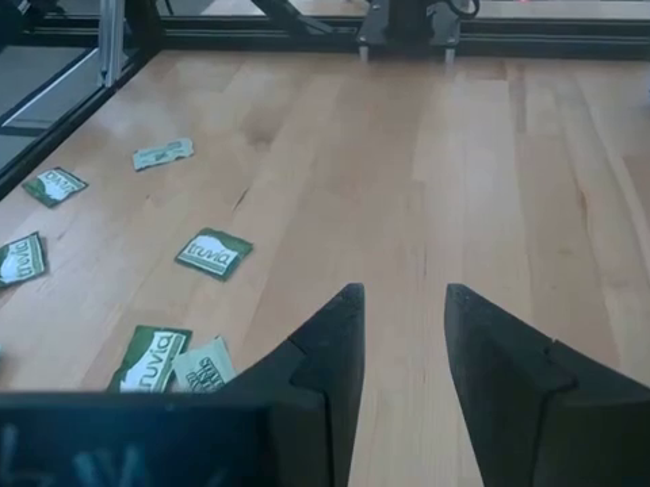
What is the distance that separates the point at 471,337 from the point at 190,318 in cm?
26.4

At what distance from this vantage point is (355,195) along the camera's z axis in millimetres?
386

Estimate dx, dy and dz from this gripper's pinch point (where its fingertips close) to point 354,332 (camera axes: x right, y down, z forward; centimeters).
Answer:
(-1.3, 0.0, -1.6)

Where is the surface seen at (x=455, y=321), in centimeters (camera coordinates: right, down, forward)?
(2.9, 1.7, 9.6)

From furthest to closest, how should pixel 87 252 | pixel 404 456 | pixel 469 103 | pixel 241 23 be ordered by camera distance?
1. pixel 241 23
2. pixel 469 103
3. pixel 87 252
4. pixel 404 456

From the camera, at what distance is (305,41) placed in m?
0.59

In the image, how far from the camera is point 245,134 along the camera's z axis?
1.548 feet

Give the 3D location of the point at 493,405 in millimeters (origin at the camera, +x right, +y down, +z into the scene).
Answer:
(30, 29, 76)

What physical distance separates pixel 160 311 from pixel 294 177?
167mm

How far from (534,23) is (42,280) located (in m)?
0.61

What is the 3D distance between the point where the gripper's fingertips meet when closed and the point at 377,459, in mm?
162

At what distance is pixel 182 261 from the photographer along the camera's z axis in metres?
0.35

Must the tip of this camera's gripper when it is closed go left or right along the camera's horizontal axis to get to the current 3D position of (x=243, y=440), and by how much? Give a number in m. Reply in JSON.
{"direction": "left", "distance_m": 0.025}

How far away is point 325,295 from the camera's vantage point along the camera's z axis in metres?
0.32

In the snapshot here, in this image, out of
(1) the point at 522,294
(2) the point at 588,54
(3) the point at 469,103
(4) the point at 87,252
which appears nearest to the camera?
(1) the point at 522,294

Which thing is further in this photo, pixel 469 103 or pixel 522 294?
pixel 469 103

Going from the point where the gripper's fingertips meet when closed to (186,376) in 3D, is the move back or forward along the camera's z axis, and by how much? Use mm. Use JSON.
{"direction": "forward", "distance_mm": 174}

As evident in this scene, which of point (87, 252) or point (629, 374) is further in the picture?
point (87, 252)

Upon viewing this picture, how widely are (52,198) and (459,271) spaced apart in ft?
1.22

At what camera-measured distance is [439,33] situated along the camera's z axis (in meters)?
0.54

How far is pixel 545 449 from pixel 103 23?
0.70m

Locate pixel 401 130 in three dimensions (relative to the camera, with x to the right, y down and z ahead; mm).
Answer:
(79, -115, 445)

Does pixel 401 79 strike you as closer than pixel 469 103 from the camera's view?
No

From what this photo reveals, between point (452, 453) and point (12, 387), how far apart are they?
276mm

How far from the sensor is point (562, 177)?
0.37m

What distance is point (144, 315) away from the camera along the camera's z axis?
1.057ft

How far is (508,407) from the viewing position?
70 mm
